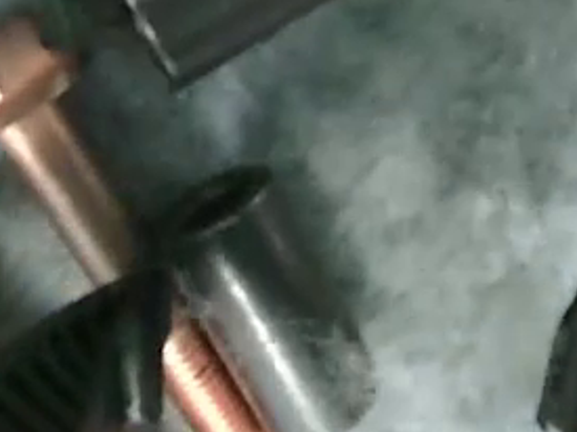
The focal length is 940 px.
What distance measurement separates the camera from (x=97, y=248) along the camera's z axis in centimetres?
12.0

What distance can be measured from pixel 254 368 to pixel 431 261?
0.102 ft

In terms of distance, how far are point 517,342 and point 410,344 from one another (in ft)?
0.053

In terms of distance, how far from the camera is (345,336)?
127 mm

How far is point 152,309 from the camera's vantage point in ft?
0.368

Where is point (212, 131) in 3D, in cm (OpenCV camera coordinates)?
(-1.0, -1.1, 12.5)

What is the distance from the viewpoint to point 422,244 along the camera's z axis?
136mm

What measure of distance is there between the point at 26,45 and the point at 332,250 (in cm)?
5.1

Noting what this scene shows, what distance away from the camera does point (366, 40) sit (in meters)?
0.127

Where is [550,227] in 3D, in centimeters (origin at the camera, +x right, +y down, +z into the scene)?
(3.8, 0.1, 14.0)

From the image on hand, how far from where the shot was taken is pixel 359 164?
0.430ft

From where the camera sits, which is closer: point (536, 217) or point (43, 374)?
point (43, 374)

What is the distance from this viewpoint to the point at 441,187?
0.442 ft

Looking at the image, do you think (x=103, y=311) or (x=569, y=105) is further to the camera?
(x=569, y=105)

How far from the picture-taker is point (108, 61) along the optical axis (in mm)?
120

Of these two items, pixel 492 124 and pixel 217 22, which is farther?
pixel 492 124

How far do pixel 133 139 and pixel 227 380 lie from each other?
0.034 m

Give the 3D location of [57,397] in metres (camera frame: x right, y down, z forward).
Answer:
(-0.024, 0.019, 0.101)

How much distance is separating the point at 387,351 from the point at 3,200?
0.058 meters

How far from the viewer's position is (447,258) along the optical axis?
0.452 feet

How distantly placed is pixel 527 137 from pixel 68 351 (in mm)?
70
